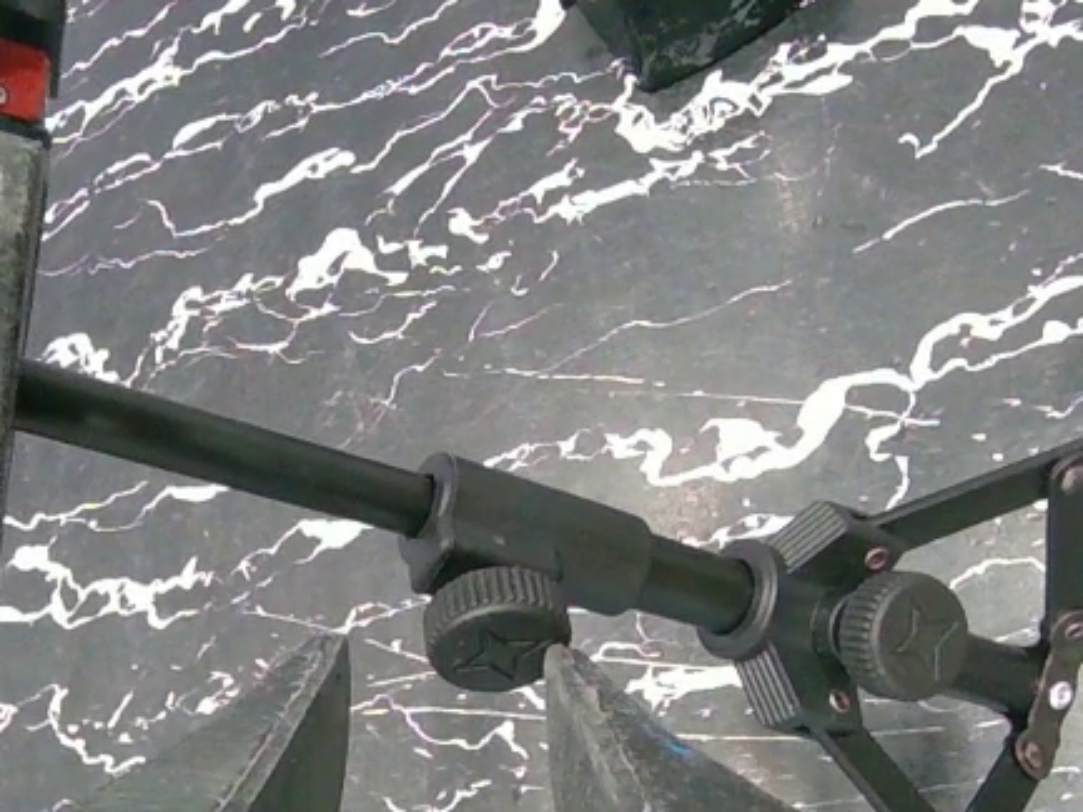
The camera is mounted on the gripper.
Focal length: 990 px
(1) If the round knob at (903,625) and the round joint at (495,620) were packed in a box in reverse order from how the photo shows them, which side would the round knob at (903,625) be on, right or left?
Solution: left
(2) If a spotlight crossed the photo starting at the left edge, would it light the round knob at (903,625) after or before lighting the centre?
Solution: after
